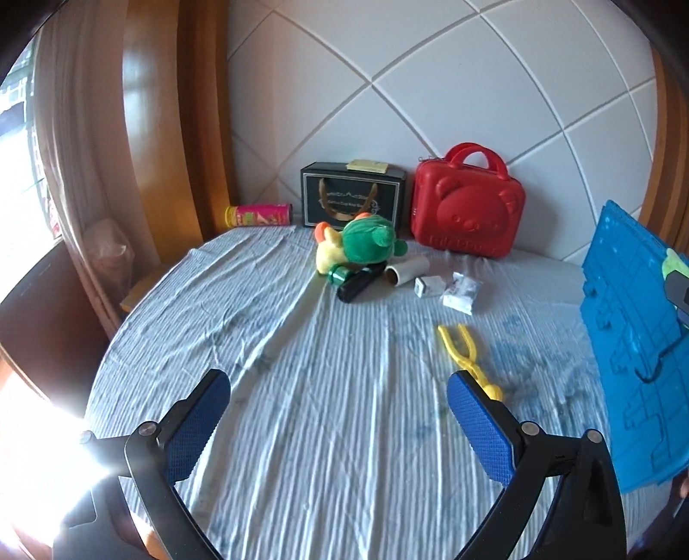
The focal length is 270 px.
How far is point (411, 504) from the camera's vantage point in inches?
9.50

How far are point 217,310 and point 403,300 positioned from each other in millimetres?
381

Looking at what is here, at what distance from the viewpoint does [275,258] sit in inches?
25.47

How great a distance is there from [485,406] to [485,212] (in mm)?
615

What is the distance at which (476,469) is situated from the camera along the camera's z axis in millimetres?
267

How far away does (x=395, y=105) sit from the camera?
592mm

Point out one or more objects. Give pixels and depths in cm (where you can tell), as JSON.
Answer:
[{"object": "blue container", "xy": [633, 366]}, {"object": "green plush turtle", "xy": [366, 246], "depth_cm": 50.0}]

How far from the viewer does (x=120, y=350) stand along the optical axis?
15.67 inches

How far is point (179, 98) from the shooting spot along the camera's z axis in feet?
1.706

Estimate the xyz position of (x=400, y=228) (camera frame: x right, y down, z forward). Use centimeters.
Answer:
(16.9, -18.4, 71.0)

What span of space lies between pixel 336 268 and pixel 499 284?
40.9 cm

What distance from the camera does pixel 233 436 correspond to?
31.0cm

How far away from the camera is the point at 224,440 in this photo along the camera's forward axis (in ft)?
0.989

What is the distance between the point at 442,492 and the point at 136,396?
0.490m

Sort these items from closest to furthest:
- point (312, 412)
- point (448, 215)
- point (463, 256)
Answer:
1. point (312, 412)
2. point (448, 215)
3. point (463, 256)

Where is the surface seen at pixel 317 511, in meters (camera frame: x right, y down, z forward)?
(-0.026, 0.258, 0.238)

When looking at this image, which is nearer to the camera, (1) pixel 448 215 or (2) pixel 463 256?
(1) pixel 448 215

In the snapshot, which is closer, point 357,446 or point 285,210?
point 357,446
